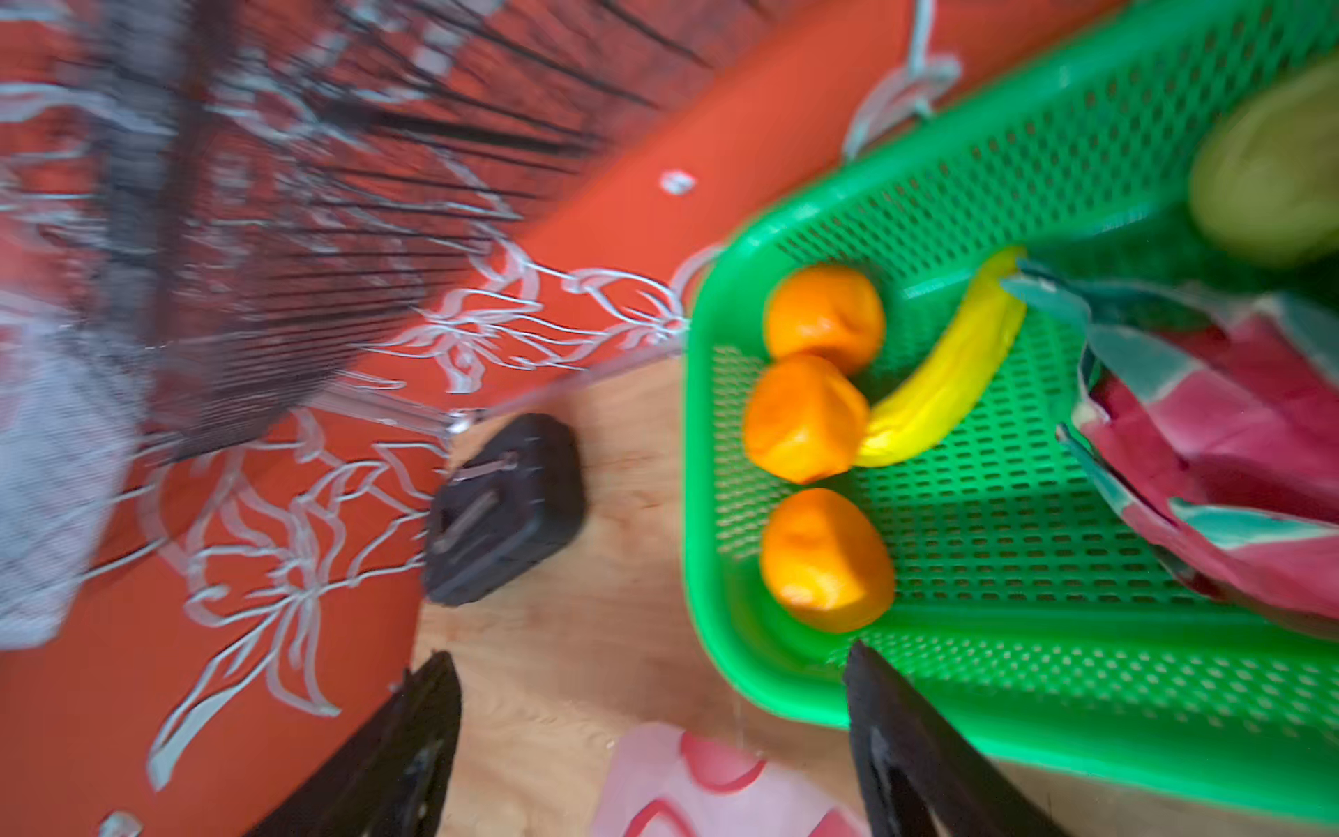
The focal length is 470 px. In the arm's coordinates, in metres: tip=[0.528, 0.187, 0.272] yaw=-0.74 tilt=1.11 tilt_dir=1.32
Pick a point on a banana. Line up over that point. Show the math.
Banana: at (936, 396)
Spot straight below the gripper: (931, 652)
Offset right in the image ~ 0.027 m
Offset up in the image ~ 0.122 m
Image right, in the arm's axes = (cos(yaw), sin(yaw)) = (cos(-0.74), sin(-0.74)) = (0.738, -0.674)
Image up, in the arm's axes = (-sin(yaw), cos(yaw)) = (0.674, 0.738)
Move = offset right * image right + offset up * image up = 0.027 * (0.738, -0.674) + 0.122 * (0.674, 0.738) = (0.102, 0.072) m
Target = tip + move = (0.528, 0.187) + (0.102, 0.072) = (0.630, 0.259) m
Length of the move = sqrt(0.102**2 + 0.072**2) = 0.125 m
Already lined up (within 0.02 m)? 0.125 >= 0.02, so no
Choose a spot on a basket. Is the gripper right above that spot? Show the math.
Basket: at (1090, 672)
Spot straight below the gripper: (931, 652)
Offset right in the image ~ 0.055 m
Offset up in the image ~ -0.005 m
Image right, in the arm's axes = (cos(yaw), sin(yaw)) = (cos(-0.74), sin(-0.74)) = (0.738, -0.674)
Image up, in the arm's axes = (-sin(yaw), cos(yaw)) = (0.674, 0.738)
Move = offset right * image right + offset up * image up = 0.055 * (0.738, -0.674) + (-0.005) * (0.674, 0.738) = (0.037, -0.041) m
Target = tip + move = (0.528, 0.187) + (0.037, -0.041) = (0.565, 0.146) m
Length of the move = sqrt(0.037**2 + (-0.041)**2) = 0.055 m
Lined up (within 0.02 m)? 0.055 >= 0.02, so no
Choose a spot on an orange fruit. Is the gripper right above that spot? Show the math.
Orange fruit: at (825, 562)
Spot straight below the gripper: (931, 652)
Offset right in the image ~ -0.038 m
Offset up in the image ~ 0.041 m
Image right, in the arm's axes = (cos(yaw), sin(yaw)) = (cos(-0.74), sin(-0.74)) = (0.738, -0.674)
Image up, in the arm's axes = (-sin(yaw), cos(yaw)) = (0.674, 0.738)
Move = offset right * image right + offset up * image up = -0.038 * (0.738, -0.674) + 0.041 * (0.674, 0.738) = (0.000, 0.056) m
Target = tip + move = (0.528, 0.187) + (0.000, 0.056) = (0.528, 0.243) m
Length of the move = sqrt(0.000**2 + 0.056**2) = 0.056 m
Lined up (within 0.02 m)? 0.056 >= 0.02, so no
